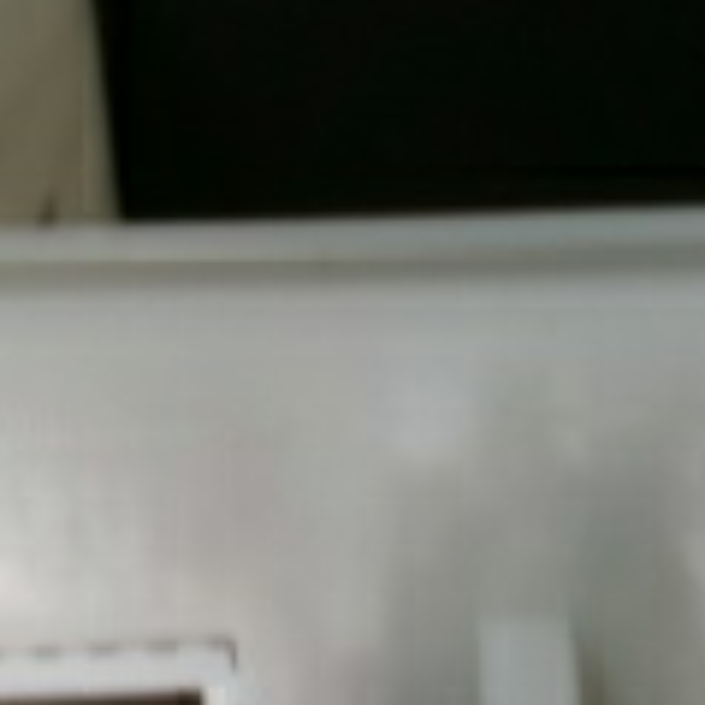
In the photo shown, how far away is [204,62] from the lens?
0.424ft

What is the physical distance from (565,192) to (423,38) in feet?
0.077

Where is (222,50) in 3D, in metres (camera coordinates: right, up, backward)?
(-0.017, 0.023, -0.129)

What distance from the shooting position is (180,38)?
12.9 centimetres

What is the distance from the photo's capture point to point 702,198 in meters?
0.127

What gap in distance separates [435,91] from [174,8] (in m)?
0.035

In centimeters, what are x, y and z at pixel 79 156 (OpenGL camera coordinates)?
(-3.5, 1.4, -12.8)

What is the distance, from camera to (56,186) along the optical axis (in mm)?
134

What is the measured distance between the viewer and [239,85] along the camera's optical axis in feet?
0.426

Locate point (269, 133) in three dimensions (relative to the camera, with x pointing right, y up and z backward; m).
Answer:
(-0.011, 0.017, -0.131)

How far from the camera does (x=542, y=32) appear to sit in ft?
0.405

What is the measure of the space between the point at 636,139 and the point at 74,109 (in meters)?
0.075

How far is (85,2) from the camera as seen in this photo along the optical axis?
0.128 meters

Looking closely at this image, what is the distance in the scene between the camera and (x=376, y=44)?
4.97 inches

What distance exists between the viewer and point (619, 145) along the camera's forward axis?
0.126 m
